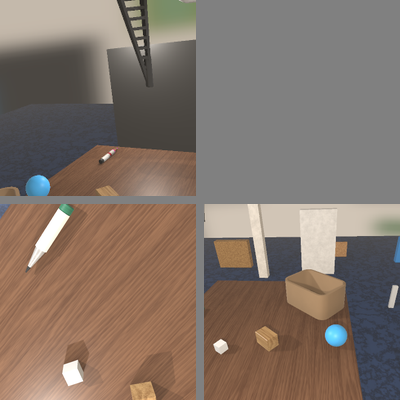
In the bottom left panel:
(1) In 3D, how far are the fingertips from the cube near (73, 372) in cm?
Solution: 31.3 cm.
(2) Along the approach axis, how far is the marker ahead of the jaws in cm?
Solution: 26.9 cm.
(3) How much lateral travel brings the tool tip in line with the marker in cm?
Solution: 4.0 cm left.
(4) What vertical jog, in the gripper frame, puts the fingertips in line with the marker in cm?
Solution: 3.7 cm up.
